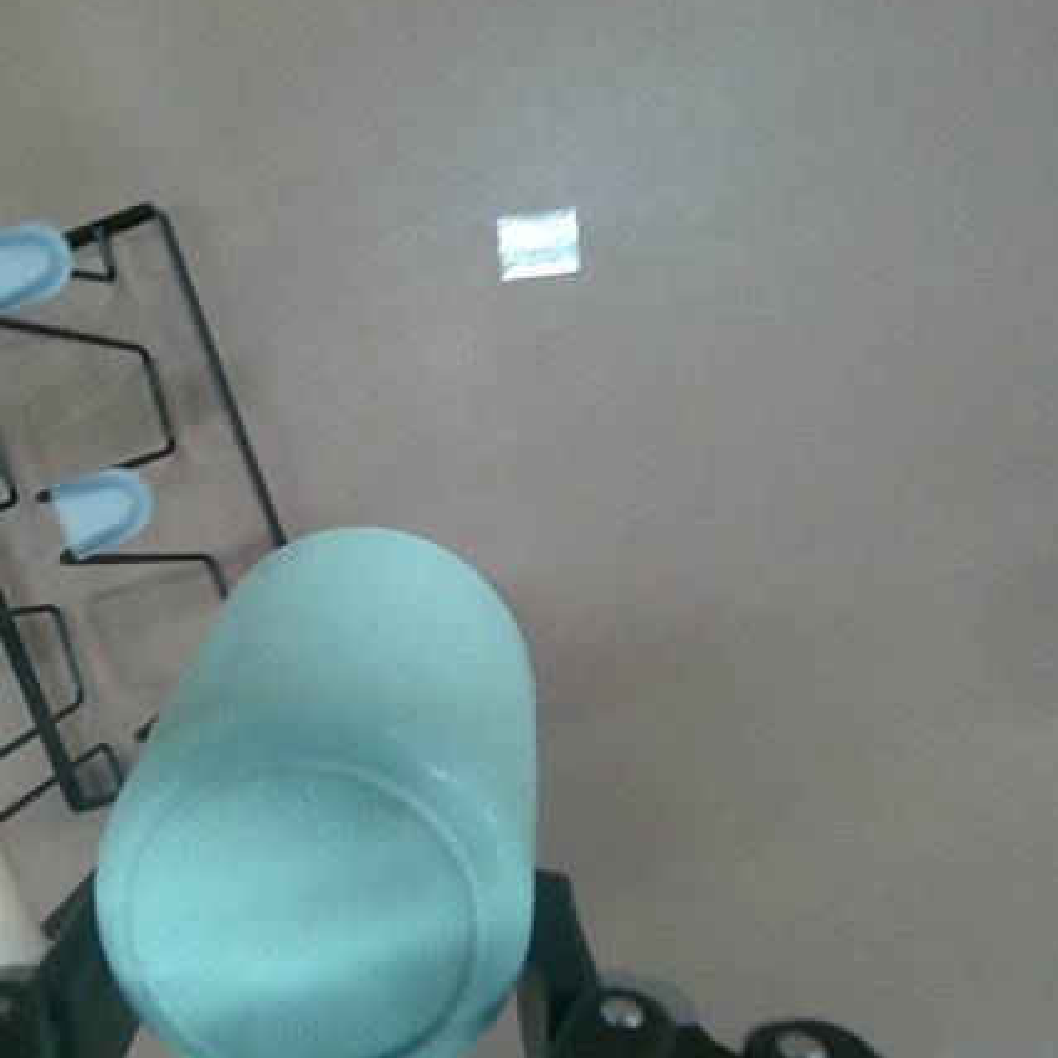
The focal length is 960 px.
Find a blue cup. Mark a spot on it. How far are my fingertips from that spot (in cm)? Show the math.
Where the fingertips would meet: at (340, 917), depth ≈ 16.4 cm
Blue cup: at (316, 875), depth ≈ 11.5 cm
Forward = object depth − fingertip depth = 11.5 − 16.4 = -4.9 cm
Right of the fingertips ≈ 0.0 cm
Down from the fingertips ≈ -2.3 cm
Distance = √(forward² + right² + down²) = √((-4.9)² + 0.0² + (-2.3)²) = 5.4 cm
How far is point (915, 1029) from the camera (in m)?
0.407
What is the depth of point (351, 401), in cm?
39.3
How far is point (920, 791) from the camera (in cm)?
39.3
